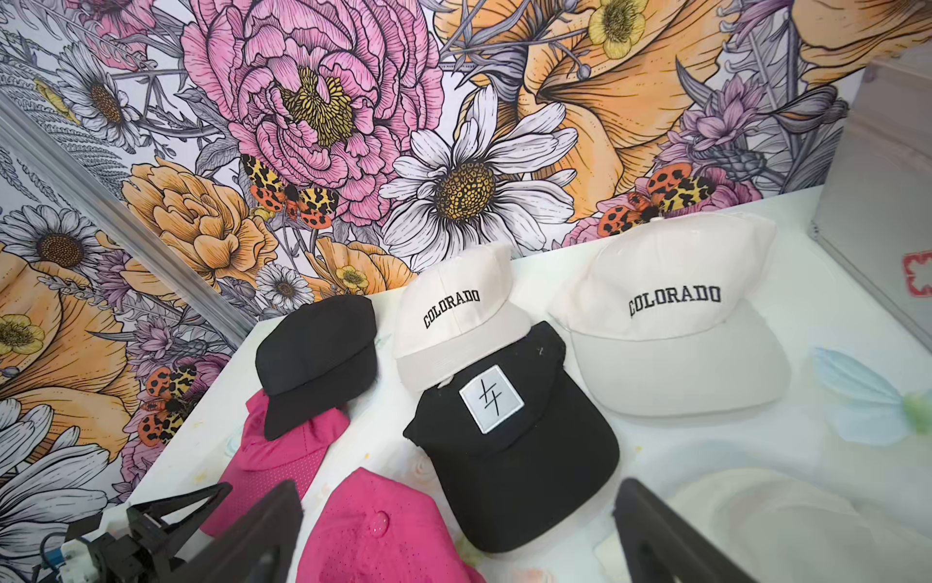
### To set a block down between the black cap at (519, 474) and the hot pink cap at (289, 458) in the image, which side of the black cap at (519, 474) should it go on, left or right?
Left.

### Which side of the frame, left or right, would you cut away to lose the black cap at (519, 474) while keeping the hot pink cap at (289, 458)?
Right.

